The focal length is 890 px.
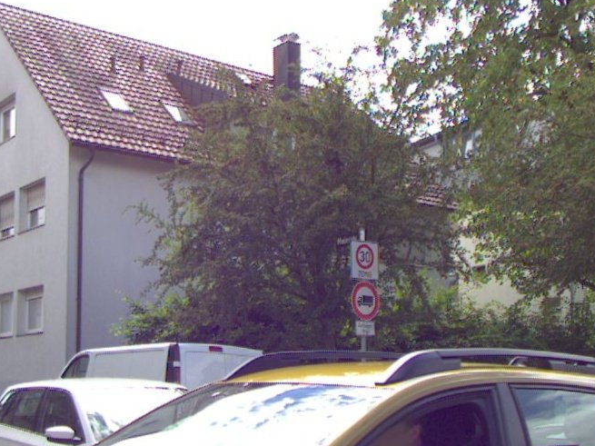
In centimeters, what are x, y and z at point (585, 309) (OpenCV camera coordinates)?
(848, 252, 2750)

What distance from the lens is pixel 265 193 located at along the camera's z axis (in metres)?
14.9

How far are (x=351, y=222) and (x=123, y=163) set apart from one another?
903cm

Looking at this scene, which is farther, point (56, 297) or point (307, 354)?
point (56, 297)

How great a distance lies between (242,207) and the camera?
595 inches

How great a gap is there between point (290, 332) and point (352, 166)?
10.3 ft

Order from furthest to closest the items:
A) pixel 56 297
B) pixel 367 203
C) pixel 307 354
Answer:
1. pixel 56 297
2. pixel 307 354
3. pixel 367 203

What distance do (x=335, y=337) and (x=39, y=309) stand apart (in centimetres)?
894

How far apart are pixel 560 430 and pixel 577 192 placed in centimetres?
1171

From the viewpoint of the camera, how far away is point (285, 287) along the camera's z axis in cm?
1566

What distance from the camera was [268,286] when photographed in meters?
15.5

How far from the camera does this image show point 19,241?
2399cm

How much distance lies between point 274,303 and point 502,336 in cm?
796

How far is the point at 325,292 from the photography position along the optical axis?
1618cm

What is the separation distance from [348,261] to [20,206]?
13442 mm

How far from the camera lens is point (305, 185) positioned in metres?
15.2

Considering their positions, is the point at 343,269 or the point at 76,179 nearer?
the point at 343,269

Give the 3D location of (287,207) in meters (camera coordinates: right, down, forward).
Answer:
(-0.18, -0.22, 14.59)

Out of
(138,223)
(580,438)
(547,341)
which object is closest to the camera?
(580,438)

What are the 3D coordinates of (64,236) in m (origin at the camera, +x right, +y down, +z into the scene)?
(-5.82, 0.32, 21.93)

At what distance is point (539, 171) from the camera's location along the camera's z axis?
1448 centimetres

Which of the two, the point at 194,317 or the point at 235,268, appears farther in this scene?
the point at 194,317

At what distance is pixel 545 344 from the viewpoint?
25.3 m
